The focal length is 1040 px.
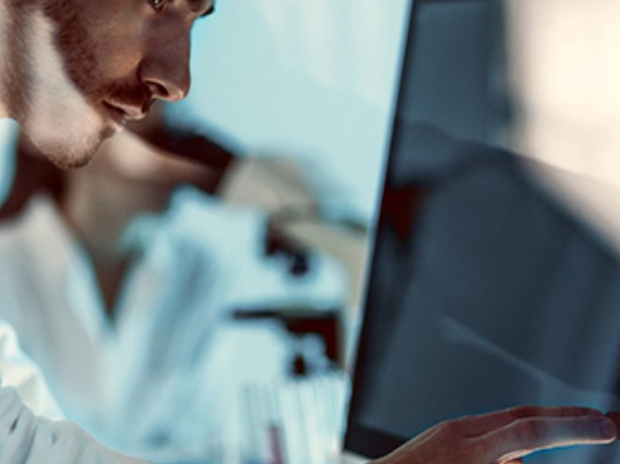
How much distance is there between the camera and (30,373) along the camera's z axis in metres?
1.00

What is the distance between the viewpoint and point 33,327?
136 cm

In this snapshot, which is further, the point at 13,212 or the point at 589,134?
the point at 13,212

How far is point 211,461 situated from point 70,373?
241 mm

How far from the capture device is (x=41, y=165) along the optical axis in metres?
1.44

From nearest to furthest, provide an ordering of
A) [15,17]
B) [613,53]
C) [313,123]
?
[613,53] < [15,17] < [313,123]

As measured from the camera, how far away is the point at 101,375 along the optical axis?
1.34 m

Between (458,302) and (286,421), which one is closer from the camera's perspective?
(458,302)

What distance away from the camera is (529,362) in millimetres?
776

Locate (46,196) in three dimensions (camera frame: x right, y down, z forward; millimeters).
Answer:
(-369, -50, 1443)

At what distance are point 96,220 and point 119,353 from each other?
0.21 meters

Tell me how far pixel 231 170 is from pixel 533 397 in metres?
0.61

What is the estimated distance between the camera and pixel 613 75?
736 mm

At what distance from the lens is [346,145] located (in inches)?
44.6

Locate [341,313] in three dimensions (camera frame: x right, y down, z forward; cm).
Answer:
(3, 9, 117)

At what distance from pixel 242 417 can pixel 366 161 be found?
333 mm

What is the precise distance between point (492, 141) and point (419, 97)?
88 millimetres

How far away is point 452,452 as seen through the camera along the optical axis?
26.7 inches

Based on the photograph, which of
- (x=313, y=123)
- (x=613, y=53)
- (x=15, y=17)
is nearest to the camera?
(x=613, y=53)

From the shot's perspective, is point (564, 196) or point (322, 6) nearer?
point (564, 196)

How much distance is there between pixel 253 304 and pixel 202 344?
0.09 meters

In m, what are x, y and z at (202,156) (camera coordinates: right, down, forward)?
(-0.14, -0.10, 1.33)

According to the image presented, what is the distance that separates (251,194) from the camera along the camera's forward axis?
1.28 meters
